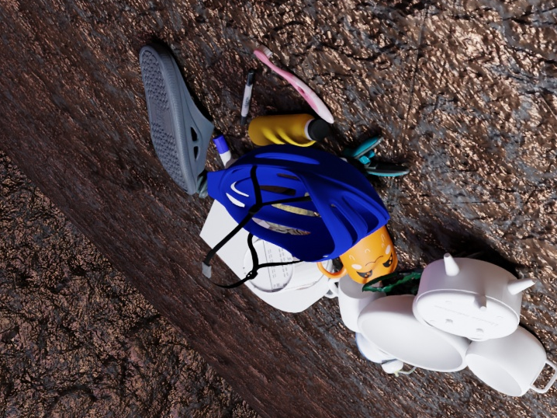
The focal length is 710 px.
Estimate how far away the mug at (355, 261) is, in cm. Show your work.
Opposite edges: (321, 272), (389, 234)
Actual size parallel to the image plane ≈ 11.3 cm
Apparent size = √((389 − 321)² + (272 − 234)²) = 78 px
Distance = focal length × actual size / apparent size = 710 × 11.3 / 78 = 102.9 cm
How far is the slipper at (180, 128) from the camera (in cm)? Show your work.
Opposite edges: (166, 50), (188, 193)
Actual size parallel to the image plane ≈ 23.9 cm
Apparent size = √((188 − 166)² + (193 − 50)²) = 145 px
Distance = focal length × actual size / apparent size = 710 × 23.9 / 145 = 117.0 cm
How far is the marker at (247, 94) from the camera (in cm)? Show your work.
Opposite edges: (252, 68), (242, 125)
Actual size parallel to the image plane ≈ 8.2 cm
Apparent size = √((252 − 242)² + (125 − 68)²) = 58 px
Distance = focal length × actual size / apparent size = 710 × 8.2 / 58 = 100.4 cm
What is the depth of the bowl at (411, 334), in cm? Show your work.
Opposite edges: (372, 301), (459, 370)
Actual size parallel to the image plane ≈ 17.2 cm
Apparent size = √((459 − 372)² + (370 − 301)²) = 111 px
Distance = focal length × actual size / apparent size = 710 × 17.2 / 111 = 110.0 cm
